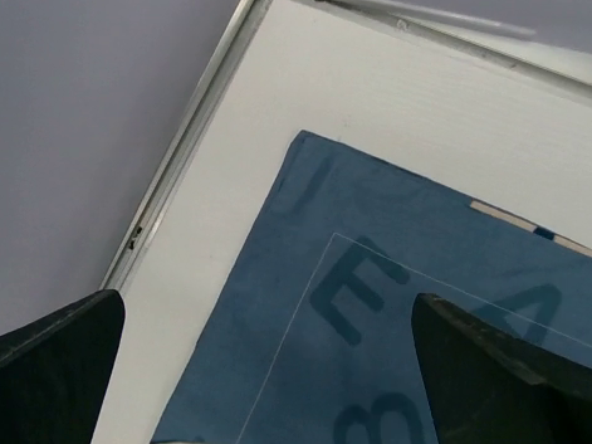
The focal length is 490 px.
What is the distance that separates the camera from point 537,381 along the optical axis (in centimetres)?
7.9

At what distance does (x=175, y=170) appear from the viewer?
35.4 centimetres

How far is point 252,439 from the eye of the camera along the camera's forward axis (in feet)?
0.98

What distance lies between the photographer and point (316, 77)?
341 mm

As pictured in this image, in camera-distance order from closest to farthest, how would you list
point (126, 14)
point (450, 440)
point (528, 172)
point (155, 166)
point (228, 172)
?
1. point (450, 440)
2. point (126, 14)
3. point (528, 172)
4. point (228, 172)
5. point (155, 166)

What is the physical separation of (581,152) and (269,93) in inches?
7.96

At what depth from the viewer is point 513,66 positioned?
32.6 centimetres

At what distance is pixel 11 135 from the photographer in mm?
243

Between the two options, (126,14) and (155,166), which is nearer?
(126,14)

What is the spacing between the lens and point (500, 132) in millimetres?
314

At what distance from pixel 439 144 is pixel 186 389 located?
0.742 feet

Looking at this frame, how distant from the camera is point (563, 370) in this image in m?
0.09

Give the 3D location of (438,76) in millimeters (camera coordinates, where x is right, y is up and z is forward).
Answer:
(93, 95, 328)

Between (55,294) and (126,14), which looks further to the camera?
(55,294)

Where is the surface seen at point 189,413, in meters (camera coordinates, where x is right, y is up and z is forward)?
(-0.069, -0.123, 0.307)

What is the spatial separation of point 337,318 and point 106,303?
0.19 meters

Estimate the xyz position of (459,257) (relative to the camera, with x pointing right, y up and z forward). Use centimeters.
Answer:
(10.0, -2.2, 30.1)

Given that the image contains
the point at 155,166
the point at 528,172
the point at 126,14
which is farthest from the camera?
the point at 155,166

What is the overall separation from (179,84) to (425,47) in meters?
0.17

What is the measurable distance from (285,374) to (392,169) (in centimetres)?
14.7

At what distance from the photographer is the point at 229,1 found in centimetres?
37.2

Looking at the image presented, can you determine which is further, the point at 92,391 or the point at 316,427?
the point at 316,427

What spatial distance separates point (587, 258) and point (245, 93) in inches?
9.51
